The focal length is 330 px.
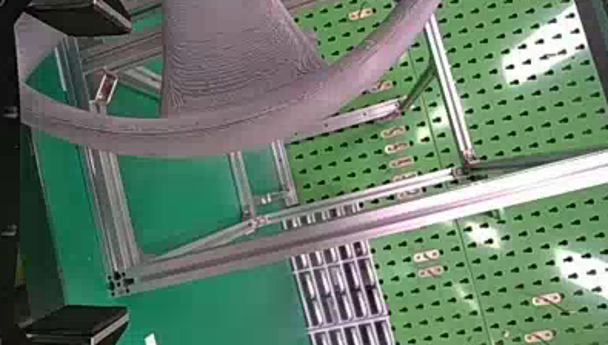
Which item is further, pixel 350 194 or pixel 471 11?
pixel 471 11

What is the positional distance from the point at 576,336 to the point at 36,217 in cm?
132.7

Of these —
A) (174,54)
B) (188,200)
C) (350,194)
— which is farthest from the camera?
(350,194)

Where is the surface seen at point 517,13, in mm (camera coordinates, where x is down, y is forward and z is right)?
(-491, 1020, 658)

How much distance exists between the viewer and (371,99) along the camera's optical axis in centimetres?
107.5

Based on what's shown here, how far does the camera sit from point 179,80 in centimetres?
15.5

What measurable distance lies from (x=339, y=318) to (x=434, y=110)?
2.253ft

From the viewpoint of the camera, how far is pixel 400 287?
3.445 feet

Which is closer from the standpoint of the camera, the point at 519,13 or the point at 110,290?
the point at 110,290

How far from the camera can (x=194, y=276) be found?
0.865ft

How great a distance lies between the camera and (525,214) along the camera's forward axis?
3.307ft

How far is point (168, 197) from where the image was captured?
1.307 feet

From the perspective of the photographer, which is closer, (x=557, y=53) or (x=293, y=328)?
(x=293, y=328)

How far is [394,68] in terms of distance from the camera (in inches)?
42.01

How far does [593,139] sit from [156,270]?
1225mm

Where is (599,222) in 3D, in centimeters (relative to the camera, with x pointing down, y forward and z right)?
(14.7, 98.2, 86.9)

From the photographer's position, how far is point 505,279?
1012 mm

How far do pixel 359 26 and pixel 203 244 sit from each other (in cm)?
92.4

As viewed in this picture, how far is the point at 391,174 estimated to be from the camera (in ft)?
3.48

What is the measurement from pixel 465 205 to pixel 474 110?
921 mm

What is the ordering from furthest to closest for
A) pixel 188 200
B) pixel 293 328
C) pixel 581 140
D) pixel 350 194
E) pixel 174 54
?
pixel 581 140, pixel 293 328, pixel 350 194, pixel 188 200, pixel 174 54

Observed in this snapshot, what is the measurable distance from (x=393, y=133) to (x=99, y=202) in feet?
3.03

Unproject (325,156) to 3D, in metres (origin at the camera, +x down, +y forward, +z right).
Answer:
(-0.053, 1.090, 0.070)
